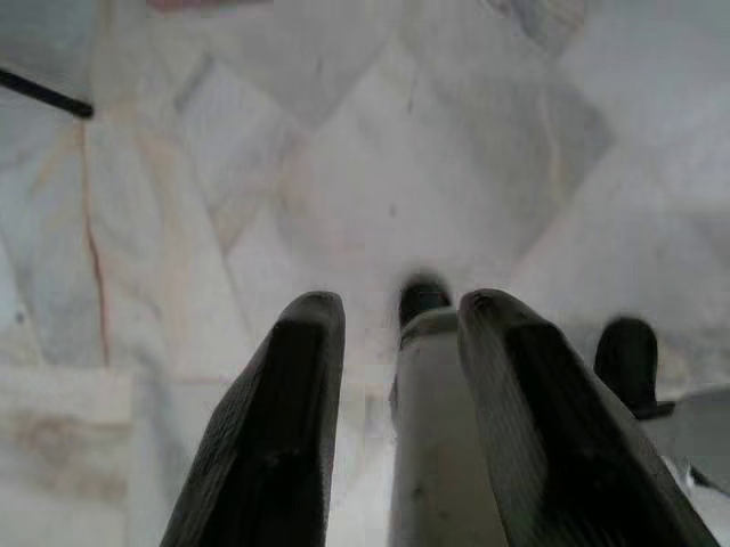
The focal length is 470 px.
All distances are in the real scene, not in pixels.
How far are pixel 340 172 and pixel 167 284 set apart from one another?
1.022 ft

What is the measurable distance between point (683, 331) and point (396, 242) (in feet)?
1.317

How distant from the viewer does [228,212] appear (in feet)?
2.253

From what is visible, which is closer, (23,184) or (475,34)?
(475,34)

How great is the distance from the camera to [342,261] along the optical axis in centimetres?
65.9

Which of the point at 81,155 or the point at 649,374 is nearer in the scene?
the point at 649,374

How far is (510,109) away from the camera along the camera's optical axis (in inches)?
25.13

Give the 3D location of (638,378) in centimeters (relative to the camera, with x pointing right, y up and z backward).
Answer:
(34.2, -13.2, -57.4)

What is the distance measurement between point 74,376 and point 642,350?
2.703 ft

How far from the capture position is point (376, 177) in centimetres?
65.7

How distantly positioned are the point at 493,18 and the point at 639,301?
440 mm

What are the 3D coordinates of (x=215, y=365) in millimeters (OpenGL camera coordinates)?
(-223, -136, -684)

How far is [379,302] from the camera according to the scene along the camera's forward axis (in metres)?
0.650

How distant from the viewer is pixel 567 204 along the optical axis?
0.625 m

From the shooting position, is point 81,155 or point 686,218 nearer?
point 686,218

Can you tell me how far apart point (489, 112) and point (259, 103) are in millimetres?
336

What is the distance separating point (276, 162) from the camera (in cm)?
67.8

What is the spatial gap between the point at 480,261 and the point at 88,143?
632 millimetres

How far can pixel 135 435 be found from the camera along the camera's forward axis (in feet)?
2.303

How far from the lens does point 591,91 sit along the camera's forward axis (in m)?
0.628

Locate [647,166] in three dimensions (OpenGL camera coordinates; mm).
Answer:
(380, 144, -617)
